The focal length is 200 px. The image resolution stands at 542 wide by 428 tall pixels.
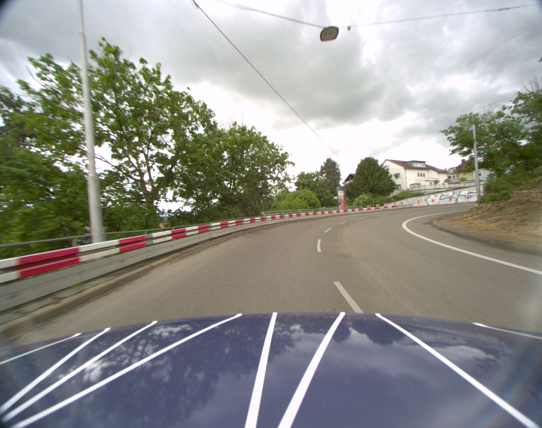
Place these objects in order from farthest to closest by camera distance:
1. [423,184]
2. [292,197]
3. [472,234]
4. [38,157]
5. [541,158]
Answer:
1. [423,184]
2. [292,197]
3. [541,158]
4. [472,234]
5. [38,157]

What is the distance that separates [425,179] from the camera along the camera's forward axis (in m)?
45.6

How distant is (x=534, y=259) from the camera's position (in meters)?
6.22

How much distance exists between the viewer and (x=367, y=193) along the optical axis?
45031 millimetres

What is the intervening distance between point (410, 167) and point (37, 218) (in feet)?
190

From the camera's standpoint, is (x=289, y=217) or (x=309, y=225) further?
(x=289, y=217)

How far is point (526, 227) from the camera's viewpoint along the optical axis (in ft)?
29.5

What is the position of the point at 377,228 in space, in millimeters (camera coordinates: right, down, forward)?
(8463, 1140, 15719)

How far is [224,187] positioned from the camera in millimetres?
17774

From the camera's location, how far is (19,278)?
124 inches

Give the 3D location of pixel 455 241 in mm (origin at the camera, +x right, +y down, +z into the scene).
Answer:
(8924, 1336, 9496)

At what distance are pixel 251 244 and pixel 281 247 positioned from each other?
1595mm

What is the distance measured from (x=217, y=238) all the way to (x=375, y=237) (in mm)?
8874

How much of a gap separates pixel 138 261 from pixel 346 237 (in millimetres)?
9936

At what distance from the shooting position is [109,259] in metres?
4.64

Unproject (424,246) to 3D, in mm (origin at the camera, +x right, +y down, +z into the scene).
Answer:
(6719, 1429, 8639)

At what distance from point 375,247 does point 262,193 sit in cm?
1913

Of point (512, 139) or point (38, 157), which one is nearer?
point (38, 157)

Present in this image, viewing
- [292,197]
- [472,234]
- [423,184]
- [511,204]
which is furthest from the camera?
[423,184]

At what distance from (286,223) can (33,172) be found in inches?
667

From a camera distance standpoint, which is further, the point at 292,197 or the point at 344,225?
the point at 292,197

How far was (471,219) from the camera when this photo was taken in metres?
15.9

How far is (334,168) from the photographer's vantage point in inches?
2689
